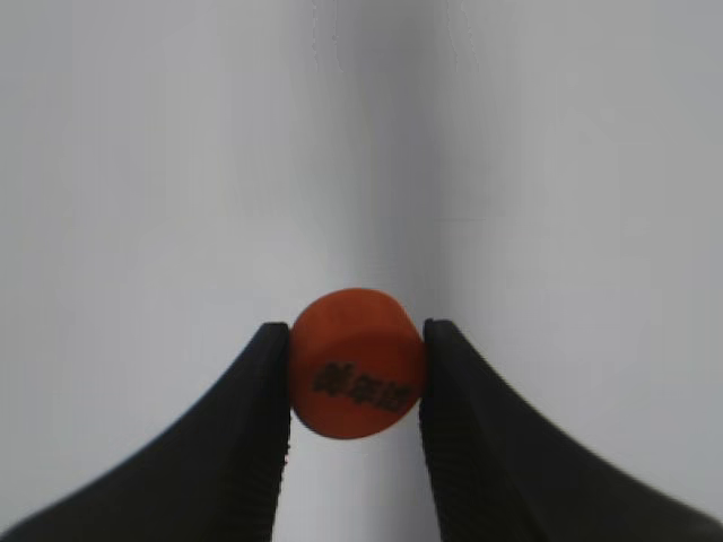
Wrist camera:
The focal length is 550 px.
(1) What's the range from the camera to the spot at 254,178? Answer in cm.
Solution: 28.5 cm
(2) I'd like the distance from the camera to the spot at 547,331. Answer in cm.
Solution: 29.7 cm
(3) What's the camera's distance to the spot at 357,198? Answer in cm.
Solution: 28.8 cm
